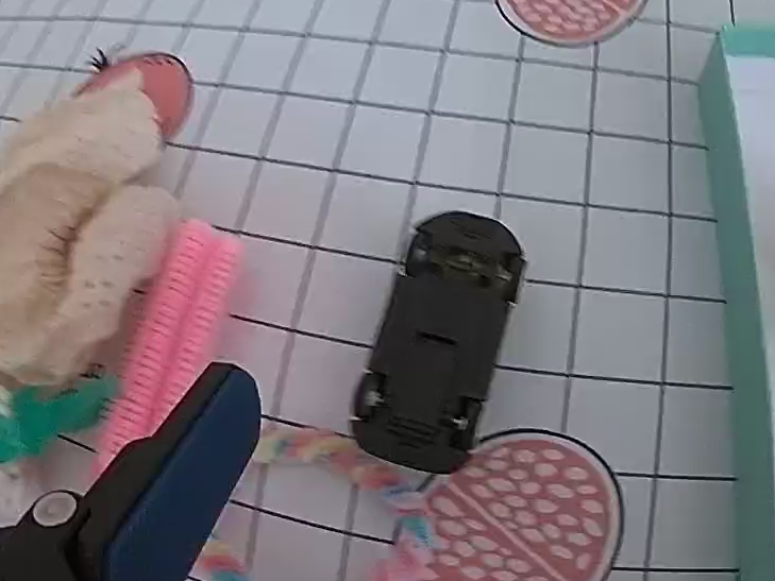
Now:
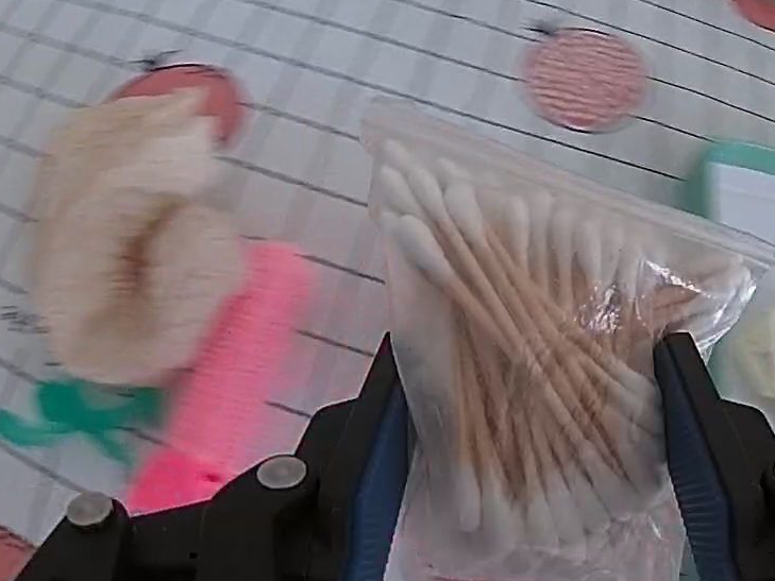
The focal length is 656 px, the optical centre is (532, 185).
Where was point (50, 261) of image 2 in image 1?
out of view
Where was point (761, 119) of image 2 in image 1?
out of view
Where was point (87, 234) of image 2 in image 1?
[18, 248]
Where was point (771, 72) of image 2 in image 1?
out of view
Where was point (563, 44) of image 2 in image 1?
out of view
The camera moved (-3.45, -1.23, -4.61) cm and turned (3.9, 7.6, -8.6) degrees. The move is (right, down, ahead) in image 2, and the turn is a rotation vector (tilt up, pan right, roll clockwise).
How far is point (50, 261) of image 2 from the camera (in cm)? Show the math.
Match in image 1: out of view, so can't triangulate
Depth by eye ≈ 16.6 cm
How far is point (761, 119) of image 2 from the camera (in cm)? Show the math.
Match in image 1: out of view, so can't triangulate
Depth by eye ≈ 34.0 cm
